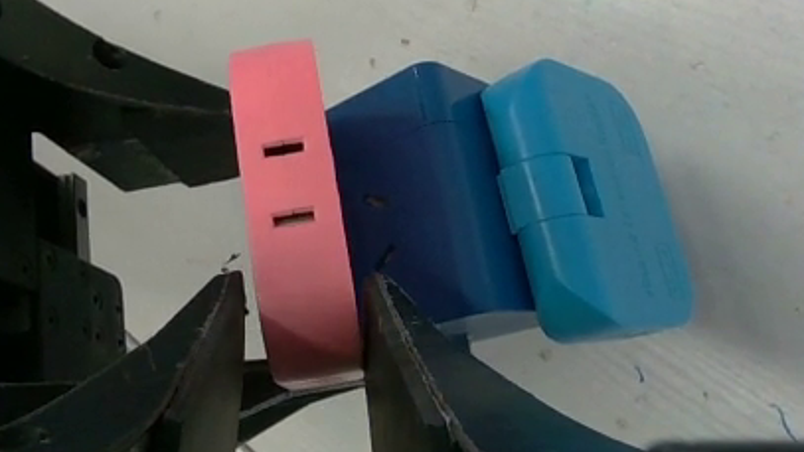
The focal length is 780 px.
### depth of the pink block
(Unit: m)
0.130 m

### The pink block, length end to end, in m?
0.061 m

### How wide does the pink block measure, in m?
0.016 m

